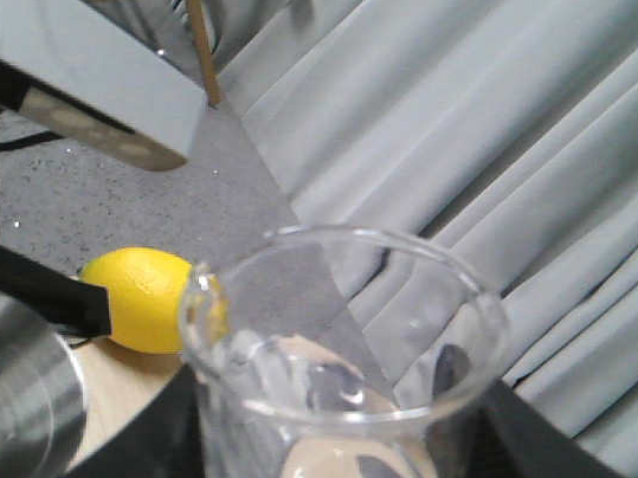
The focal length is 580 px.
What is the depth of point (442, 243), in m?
0.680
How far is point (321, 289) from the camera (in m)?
0.138
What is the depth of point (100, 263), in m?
0.370
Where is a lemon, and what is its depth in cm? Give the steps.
Pixel: (142, 279)
Edges: (126, 345), (137, 248)
Size in the image = √((137 - 126)² + (345 - 248)²) = 98 px
True size ≈ 6.2 cm
Depth = focal length × true size / size in the image = 580 × 6.2 / 98 = 36.7 cm
